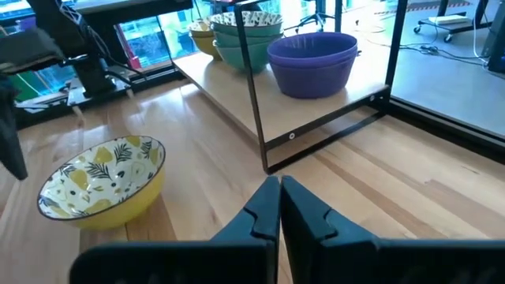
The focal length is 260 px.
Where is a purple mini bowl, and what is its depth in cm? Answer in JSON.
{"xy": [316, 50], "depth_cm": 38.6}
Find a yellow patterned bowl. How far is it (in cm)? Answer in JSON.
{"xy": [102, 188], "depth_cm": 29.6}
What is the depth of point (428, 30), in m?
3.013
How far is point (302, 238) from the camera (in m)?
0.070
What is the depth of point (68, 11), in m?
0.449
